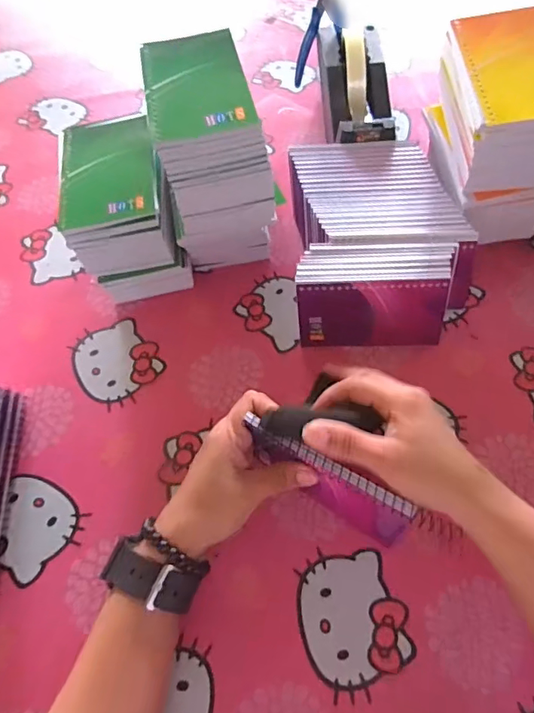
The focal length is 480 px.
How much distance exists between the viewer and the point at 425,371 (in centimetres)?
43.0

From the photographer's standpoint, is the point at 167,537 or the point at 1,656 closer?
the point at 167,537

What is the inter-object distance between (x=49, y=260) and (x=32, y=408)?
6.63 inches

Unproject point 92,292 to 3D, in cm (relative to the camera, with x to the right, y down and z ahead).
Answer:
(-17.5, -7.0, 50.8)

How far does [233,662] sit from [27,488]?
0.215 metres

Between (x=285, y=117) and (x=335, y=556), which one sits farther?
(x=285, y=117)

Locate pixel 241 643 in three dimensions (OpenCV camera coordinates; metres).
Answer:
(-0.015, 0.198, 0.373)

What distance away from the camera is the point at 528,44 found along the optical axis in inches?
13.30

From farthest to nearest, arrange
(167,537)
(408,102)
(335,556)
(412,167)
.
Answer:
(408,102) > (412,167) > (335,556) > (167,537)

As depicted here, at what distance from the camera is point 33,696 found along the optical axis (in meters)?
0.379

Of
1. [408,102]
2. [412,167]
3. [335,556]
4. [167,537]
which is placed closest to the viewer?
[167,537]

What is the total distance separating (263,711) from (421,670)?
11.0 centimetres

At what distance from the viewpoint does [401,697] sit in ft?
1.134

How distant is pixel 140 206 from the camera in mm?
408

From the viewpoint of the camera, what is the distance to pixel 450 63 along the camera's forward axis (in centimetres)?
37.9

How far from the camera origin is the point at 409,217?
1.379 ft

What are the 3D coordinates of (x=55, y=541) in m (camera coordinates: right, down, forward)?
(-0.161, 0.139, 0.417)

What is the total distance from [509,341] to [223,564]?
1.022 feet

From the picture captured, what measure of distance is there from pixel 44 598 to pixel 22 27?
82.9 centimetres

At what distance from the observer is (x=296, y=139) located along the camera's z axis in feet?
1.874

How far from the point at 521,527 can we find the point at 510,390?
0.532 feet

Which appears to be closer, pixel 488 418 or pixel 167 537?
pixel 167 537

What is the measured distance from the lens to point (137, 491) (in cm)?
42.2
